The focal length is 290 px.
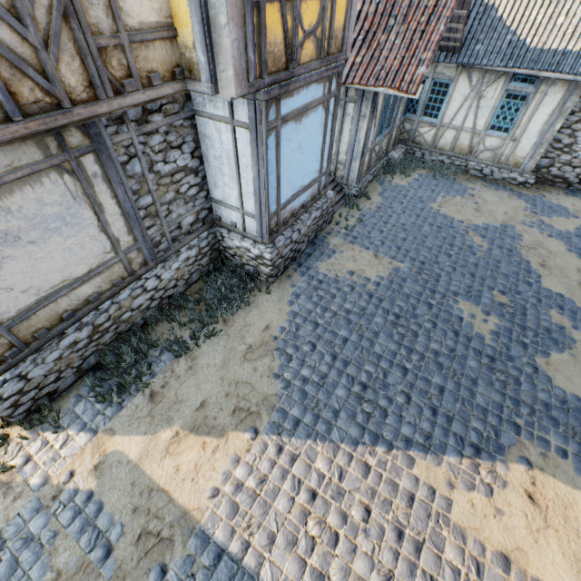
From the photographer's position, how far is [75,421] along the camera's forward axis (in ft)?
16.2

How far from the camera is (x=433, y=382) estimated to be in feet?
18.4

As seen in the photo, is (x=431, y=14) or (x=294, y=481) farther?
(x=431, y=14)

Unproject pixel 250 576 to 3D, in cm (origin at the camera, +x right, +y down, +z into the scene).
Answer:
(-52, 368, 374)

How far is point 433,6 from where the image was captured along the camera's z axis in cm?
690

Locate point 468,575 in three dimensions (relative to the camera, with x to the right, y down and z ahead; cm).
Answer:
(233, 372, 380)

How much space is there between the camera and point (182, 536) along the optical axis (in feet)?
13.1

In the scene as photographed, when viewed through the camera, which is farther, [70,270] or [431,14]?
[431,14]

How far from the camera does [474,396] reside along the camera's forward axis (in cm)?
544

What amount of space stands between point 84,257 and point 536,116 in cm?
1380

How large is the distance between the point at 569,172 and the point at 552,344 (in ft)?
27.8

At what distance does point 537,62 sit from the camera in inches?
349

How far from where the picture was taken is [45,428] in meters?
4.86

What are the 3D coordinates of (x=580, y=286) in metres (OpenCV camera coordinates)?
(7.49, -0.11, 7.50)

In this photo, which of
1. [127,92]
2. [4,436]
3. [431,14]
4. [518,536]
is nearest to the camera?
[127,92]

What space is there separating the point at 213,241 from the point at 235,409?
398cm

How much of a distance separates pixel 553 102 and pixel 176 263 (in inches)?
498

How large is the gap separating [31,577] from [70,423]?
191 centimetres

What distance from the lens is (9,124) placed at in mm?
2953

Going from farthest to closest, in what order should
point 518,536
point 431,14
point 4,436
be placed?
1. point 431,14
2. point 4,436
3. point 518,536

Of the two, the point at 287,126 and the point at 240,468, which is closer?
the point at 240,468

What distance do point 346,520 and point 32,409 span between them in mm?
5349

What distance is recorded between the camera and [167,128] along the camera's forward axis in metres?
5.12
